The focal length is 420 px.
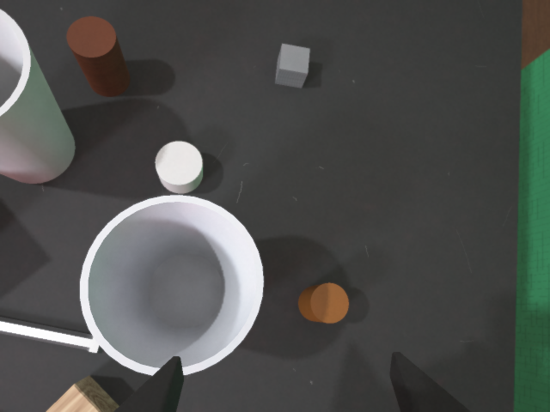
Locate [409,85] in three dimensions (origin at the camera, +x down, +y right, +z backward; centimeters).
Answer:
(-9.5, 10.6, -32.9)

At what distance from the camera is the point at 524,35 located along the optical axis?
130.3cm

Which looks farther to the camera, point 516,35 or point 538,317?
point 538,317

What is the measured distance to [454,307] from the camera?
29.2 centimetres

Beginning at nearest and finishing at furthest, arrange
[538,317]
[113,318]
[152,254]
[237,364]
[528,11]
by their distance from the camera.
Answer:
[113,318] < [152,254] < [237,364] < [538,317] < [528,11]

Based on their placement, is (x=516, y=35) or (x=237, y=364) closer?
(x=237, y=364)

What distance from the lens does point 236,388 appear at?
257 millimetres

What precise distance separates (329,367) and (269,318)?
50 millimetres

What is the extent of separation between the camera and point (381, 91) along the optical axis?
324mm

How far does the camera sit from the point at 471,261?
302 millimetres

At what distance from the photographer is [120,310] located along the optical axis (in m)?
0.200

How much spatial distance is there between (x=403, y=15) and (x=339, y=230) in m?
0.193

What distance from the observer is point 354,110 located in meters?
0.316

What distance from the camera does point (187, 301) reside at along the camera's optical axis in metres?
0.261

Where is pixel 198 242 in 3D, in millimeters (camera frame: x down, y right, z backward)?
(21, -44, -239)

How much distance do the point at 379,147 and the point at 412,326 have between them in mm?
130

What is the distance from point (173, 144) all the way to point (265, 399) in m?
0.170

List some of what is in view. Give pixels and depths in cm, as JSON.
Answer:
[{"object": "cylinder", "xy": [324, 303], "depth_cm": 24.4}, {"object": "hex key", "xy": [49, 335], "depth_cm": 24.1}, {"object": "cube", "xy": [292, 65], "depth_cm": 29.4}, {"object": "cup", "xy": [171, 284], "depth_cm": 26.2}]
